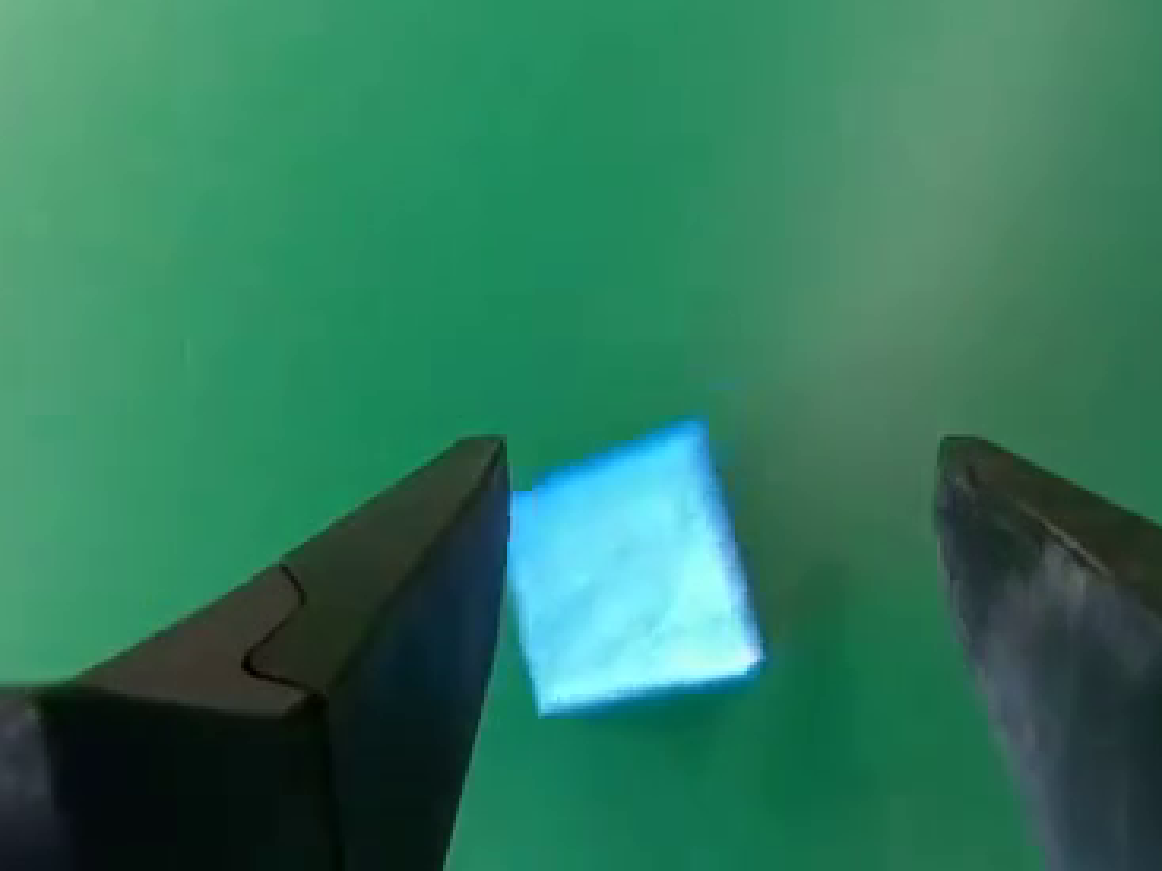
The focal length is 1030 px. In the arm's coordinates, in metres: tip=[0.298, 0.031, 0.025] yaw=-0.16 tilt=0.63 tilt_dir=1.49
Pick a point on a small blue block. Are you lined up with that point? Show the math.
Small blue block: at (634, 568)
Going straight down, the gripper lands at: (730, 509)
Error right in the picture: about -0.012 m
Error up in the picture: about -0.007 m
Picture right, in the arm's axes = (cos(yaw), sin(yaw)) = (cos(-0.16), sin(-0.16)) = (0.987, -0.159)
Picture up, in the arm's axes = (-sin(yaw), cos(yaw)) = (0.159, 0.987)
Move = error right * picture right + error up * picture up = -0.012 * (0.987, -0.159) + (-0.007) * (0.159, 0.987) = (-0.013, -0.005) m
Goal = tip + move = (0.298, 0.031) + (-0.013, -0.005) = (0.285, 0.026) m
Length of the move = sqrt((-0.013)^2 + (-0.005)^2) = 0.014 m
Lined up (within 0.02 m)? 0.014 < 0.02, so yes
